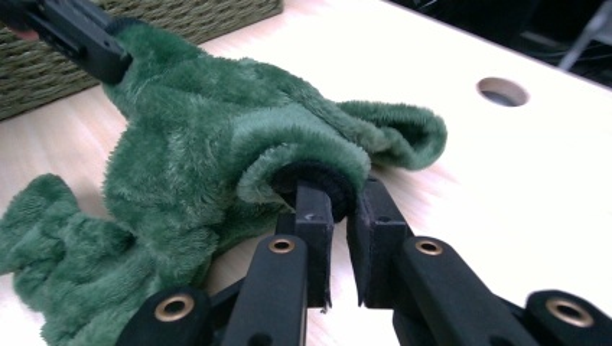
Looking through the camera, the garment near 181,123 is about 11.6 cm away.
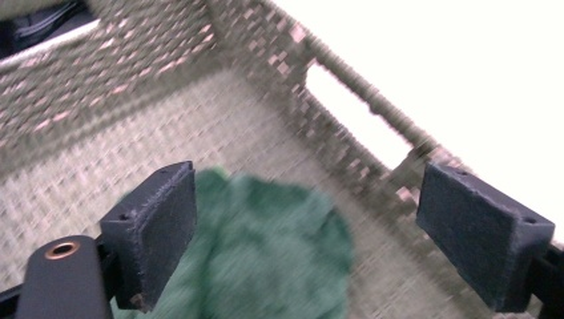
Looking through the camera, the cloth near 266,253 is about 20.7 cm away.
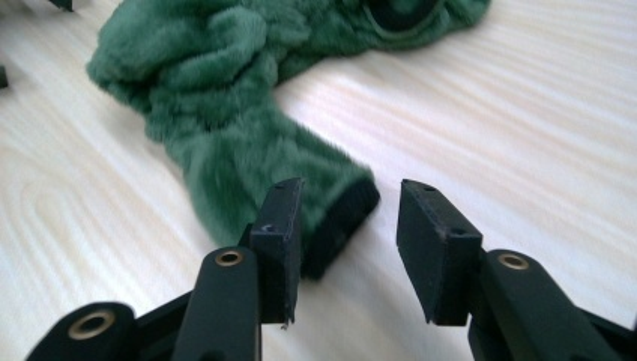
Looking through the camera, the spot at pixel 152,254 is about 14.6 cm away.
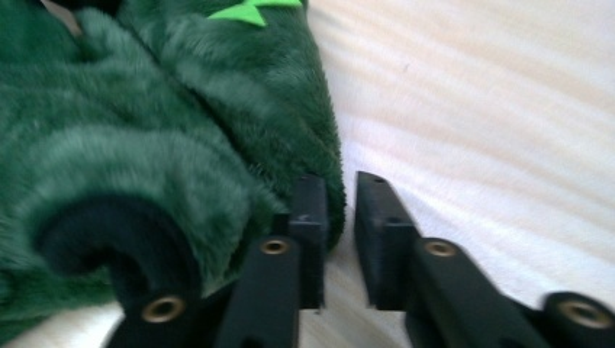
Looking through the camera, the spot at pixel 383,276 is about 7.5 cm away.
